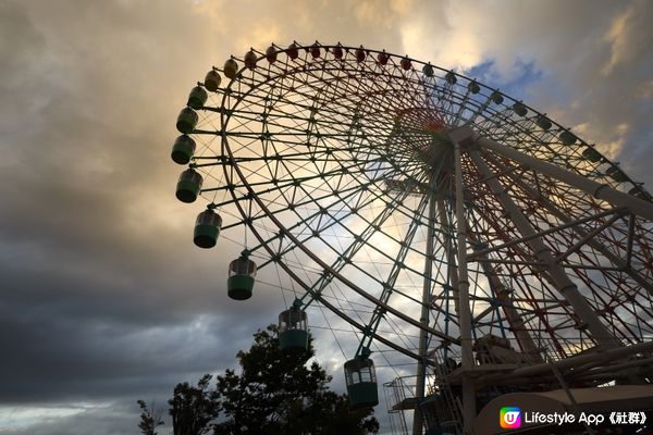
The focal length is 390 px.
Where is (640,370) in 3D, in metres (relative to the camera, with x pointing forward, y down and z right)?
(9.62, 3.77, 7.74)

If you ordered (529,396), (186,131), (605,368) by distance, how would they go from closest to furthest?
(529,396), (605,368), (186,131)

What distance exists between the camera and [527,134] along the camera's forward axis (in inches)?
762

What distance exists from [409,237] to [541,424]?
1021 centimetres

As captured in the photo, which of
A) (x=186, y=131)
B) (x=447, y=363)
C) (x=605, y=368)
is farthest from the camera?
(x=186, y=131)

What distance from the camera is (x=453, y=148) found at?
1691 centimetres

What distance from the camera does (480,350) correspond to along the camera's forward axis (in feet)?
40.8

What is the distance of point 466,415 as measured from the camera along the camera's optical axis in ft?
30.3

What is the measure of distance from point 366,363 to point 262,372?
10397 millimetres

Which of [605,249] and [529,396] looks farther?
[605,249]

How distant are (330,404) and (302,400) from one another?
172 cm

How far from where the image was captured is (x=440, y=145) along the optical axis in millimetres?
17312

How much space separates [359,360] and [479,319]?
532 centimetres

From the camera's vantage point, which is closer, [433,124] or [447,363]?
[447,363]

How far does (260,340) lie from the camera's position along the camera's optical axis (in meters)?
21.5

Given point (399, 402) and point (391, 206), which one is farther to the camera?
point (391, 206)

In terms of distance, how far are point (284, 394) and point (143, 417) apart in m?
6.64

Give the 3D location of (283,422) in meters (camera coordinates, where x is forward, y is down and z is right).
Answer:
(19.44, 10.21, -2.14)

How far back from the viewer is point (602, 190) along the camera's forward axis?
9.92 meters

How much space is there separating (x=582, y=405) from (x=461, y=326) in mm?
3580

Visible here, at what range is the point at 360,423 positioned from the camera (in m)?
21.7

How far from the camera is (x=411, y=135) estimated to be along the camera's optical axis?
17.4m

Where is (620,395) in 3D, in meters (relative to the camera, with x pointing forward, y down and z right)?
(7.39, 3.37, 5.57)
